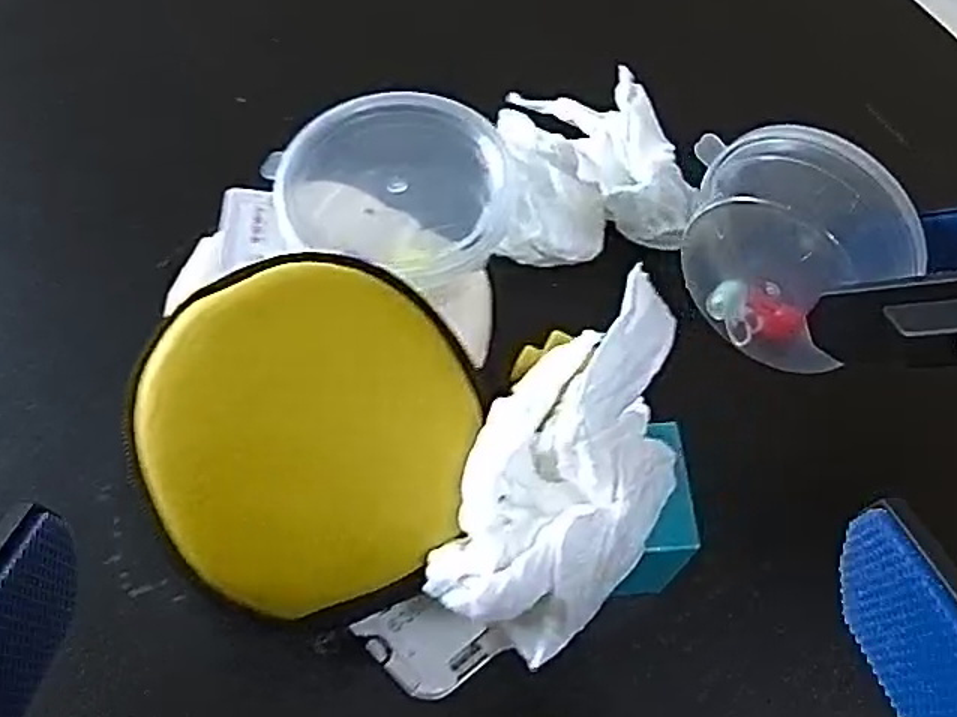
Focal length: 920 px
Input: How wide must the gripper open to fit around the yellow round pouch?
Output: 7.0 cm
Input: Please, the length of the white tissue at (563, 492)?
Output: 6.9 cm
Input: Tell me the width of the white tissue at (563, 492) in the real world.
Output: 3.8 cm
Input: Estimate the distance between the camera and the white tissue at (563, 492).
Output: 16.4 cm
